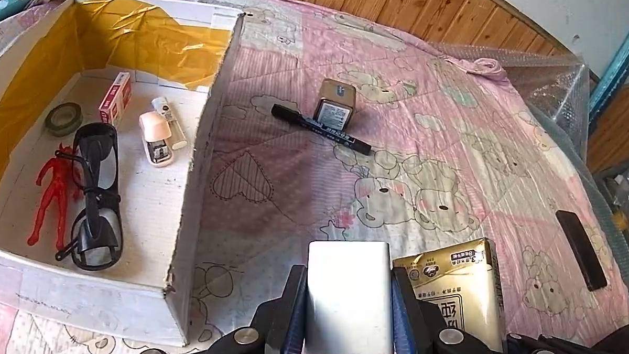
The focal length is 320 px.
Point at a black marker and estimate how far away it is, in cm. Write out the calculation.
Location: (322, 129)
Edges: (271, 108), (371, 149)
Apparent size = sqrt((371 - 271)^2 + (149 - 108)^2) = 108 px
Actual size: about 13.7 cm
Depth = focal length * actual size / apparent size = 320 * 13.7 / 108 = 40.6 cm
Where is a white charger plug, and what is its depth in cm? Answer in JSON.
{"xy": [348, 309], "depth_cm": 10.4}
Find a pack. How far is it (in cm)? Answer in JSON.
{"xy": [458, 291], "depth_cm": 13.7}
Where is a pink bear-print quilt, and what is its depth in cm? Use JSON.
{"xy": [453, 161], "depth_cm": 48.4}
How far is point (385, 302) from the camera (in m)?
0.10
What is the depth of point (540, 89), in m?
0.88
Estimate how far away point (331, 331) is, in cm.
10.2
